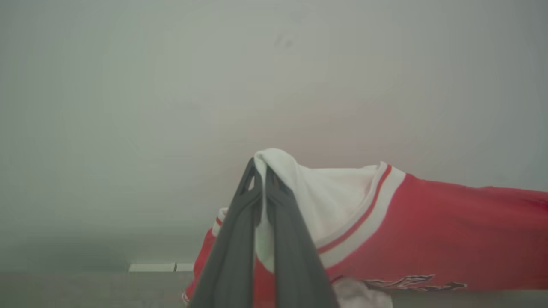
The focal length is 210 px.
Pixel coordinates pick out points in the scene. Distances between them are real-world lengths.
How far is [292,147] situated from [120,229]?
1.231 ft

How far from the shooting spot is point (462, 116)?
322mm

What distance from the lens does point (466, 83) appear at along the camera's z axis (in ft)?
0.98

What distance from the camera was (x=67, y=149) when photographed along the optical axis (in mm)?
317

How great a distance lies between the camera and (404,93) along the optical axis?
11.82 inches

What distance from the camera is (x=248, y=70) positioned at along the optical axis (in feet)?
0.91

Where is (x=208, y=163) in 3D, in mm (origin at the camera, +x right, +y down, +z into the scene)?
(-104, 29, 338)

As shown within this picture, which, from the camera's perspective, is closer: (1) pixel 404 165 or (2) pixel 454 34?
(2) pixel 454 34

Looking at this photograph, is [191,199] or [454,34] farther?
[191,199]

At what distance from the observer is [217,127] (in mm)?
310

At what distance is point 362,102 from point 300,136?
0.332ft

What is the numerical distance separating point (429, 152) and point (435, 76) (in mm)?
129

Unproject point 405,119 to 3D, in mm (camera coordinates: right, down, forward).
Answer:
(202, -40, 318)

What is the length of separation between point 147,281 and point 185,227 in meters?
0.17

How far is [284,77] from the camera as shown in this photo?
282 millimetres

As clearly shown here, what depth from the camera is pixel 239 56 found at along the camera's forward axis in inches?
10.58
